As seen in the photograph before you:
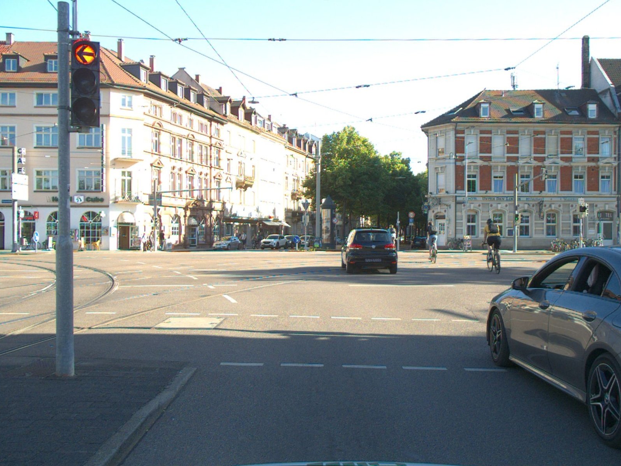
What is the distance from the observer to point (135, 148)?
5868 cm

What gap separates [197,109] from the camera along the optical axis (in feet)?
226

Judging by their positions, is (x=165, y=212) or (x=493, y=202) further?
(x=165, y=212)

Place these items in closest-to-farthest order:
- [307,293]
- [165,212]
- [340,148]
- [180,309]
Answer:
[180,309]
[307,293]
[165,212]
[340,148]

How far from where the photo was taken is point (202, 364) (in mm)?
7033

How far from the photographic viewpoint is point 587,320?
512 centimetres

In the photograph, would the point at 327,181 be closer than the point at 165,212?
No

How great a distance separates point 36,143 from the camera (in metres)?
57.6

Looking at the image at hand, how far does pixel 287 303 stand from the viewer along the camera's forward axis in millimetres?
12453

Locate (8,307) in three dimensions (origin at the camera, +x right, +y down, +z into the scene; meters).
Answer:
(-5.60, 1.31, 11.75)

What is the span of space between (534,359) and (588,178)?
2236 inches

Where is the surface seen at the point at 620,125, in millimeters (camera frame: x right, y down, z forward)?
(28800, -9503, 57539)

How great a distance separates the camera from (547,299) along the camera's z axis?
6029mm

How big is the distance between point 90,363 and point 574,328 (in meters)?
4.92

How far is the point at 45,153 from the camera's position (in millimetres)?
57591

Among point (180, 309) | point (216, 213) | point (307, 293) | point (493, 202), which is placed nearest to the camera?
point (180, 309)

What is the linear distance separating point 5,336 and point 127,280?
967 centimetres

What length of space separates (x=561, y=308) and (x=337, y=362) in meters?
2.59

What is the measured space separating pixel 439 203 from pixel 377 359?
52793mm

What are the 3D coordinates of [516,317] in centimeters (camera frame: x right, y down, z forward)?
(222, 86, 669)

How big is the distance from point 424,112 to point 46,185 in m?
45.4

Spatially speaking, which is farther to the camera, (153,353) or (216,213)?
(216,213)

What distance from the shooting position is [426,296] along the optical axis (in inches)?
562
